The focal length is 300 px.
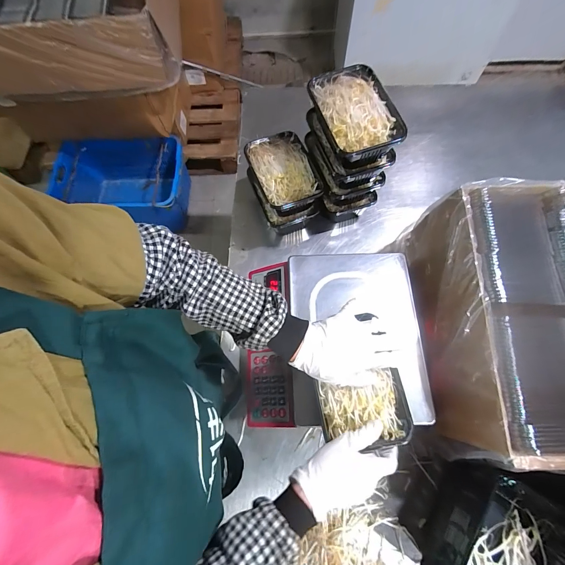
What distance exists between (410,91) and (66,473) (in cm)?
105.2

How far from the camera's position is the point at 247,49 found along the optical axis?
1.904m

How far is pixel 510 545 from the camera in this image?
403 millimetres

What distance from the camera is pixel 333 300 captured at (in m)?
0.542

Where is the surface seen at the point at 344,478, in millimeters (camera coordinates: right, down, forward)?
(74, 235, 360)

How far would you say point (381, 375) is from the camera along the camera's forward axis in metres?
0.431

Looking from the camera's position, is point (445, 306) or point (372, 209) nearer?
point (445, 306)

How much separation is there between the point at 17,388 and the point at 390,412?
0.413m

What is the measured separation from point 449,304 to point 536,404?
164 mm

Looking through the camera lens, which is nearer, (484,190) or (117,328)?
(117,328)

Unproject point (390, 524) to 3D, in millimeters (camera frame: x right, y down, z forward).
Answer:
(183, 408, 506)

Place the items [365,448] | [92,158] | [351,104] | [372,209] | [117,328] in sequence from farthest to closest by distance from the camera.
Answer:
1. [92,158]
2. [372,209]
3. [351,104]
4. [365,448]
5. [117,328]

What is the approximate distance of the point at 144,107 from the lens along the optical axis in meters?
1.144

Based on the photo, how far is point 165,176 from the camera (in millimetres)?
1649

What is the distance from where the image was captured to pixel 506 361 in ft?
1.349

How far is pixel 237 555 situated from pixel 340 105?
0.629 meters

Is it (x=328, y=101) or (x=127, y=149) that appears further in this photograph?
(x=127, y=149)

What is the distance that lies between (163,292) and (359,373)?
0.914ft

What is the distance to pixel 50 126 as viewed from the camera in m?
1.216

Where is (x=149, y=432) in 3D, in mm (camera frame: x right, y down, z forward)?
(-102, 115, 231)

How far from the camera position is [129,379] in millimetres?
236

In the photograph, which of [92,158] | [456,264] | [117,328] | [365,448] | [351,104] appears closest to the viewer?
[117,328]

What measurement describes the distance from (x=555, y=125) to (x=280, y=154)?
76.4cm
